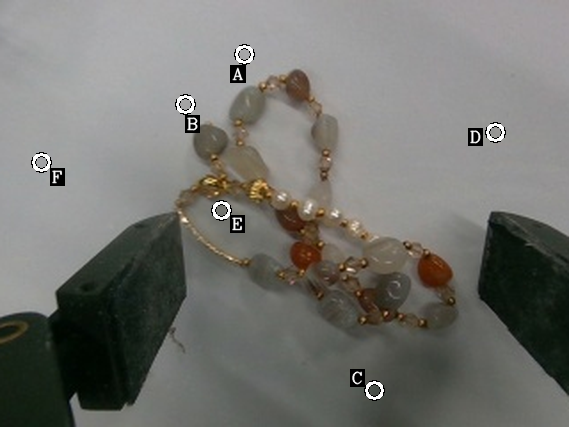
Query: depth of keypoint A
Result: 4.4 inches.
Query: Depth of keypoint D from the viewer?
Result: 4.1 inches.
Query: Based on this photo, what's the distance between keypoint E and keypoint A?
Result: 1.8 inches.
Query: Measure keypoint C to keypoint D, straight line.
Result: 3.1 inches.
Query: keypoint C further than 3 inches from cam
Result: Yes.
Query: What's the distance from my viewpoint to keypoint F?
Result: 4.5 inches.
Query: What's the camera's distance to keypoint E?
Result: 4.3 inches.
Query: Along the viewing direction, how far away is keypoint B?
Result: 4.4 inches.
